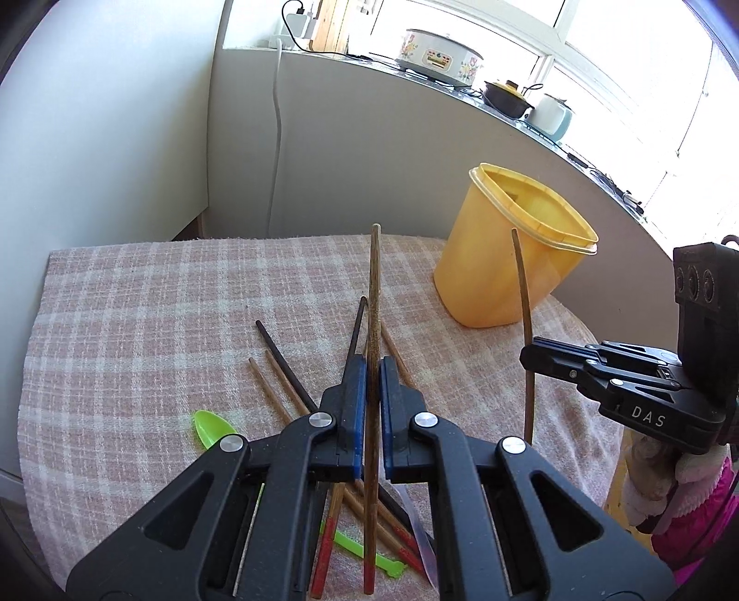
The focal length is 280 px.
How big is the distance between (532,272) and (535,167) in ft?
0.745

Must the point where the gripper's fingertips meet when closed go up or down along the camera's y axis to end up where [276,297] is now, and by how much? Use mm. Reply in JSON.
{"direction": "up", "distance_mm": 31}

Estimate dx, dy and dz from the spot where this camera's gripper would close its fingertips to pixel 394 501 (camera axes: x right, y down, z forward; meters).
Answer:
(0.019, 0.117, 0.037)

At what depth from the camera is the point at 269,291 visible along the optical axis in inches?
10.13

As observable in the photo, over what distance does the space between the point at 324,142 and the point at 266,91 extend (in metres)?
0.135

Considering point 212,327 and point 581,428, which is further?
point 581,428

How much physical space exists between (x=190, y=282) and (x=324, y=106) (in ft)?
1.037

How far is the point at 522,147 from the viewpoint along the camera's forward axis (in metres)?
0.343

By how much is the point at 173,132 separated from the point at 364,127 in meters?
0.281

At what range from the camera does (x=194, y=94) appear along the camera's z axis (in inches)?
10.76

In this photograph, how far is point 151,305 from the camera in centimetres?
20.5

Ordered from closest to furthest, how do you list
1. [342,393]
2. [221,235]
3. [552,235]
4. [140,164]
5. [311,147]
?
[342,393], [552,235], [140,164], [311,147], [221,235]

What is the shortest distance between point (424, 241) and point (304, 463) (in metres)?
0.354

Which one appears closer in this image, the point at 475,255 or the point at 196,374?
the point at 196,374

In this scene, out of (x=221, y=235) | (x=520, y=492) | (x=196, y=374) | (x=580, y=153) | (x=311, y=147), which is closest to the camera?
(x=520, y=492)

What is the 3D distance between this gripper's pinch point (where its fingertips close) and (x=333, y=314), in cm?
13.8

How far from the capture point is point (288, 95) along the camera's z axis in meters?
0.352

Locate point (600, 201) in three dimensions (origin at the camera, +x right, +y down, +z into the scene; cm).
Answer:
(40.0, -15.8, 35.4)

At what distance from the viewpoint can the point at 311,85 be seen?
0.339m

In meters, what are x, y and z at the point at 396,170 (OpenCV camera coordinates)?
(0.042, -0.190, 0.417)

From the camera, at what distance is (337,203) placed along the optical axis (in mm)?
479

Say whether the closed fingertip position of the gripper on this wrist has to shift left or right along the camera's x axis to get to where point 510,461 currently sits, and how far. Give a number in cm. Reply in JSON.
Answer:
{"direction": "right", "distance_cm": 3.7}

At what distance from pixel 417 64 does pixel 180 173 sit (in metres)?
0.719

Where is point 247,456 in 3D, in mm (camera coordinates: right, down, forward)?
(-33, 45, 64)

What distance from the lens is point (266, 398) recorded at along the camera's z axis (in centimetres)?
19.5

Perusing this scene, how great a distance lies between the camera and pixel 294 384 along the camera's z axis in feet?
0.683

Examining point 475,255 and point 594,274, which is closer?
point 475,255
